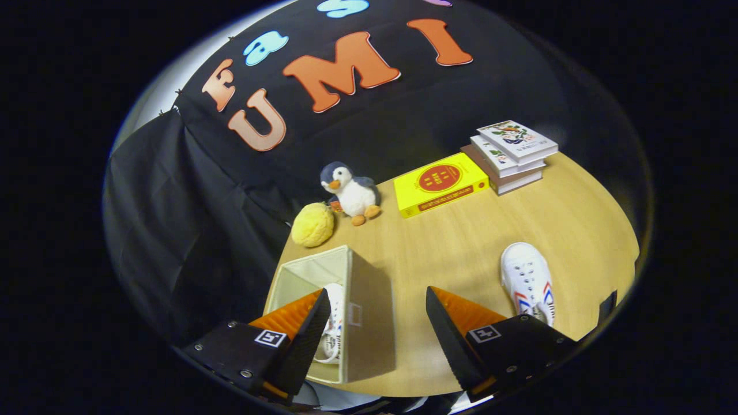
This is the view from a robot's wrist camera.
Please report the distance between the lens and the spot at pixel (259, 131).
About 0.688 m.
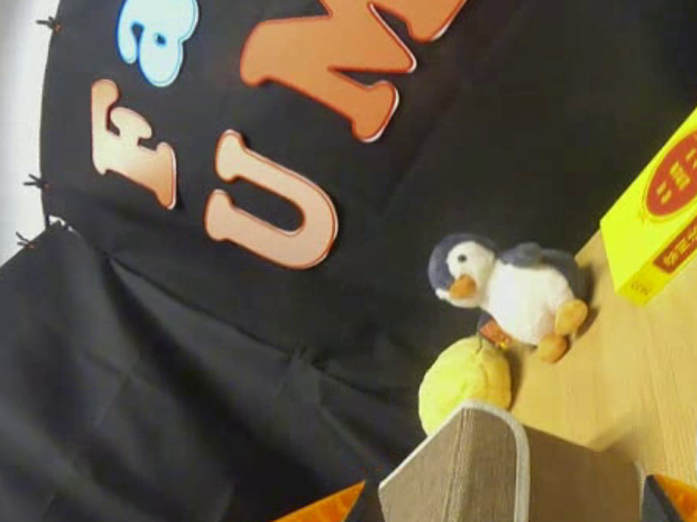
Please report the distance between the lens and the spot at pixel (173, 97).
About 0.991 m.
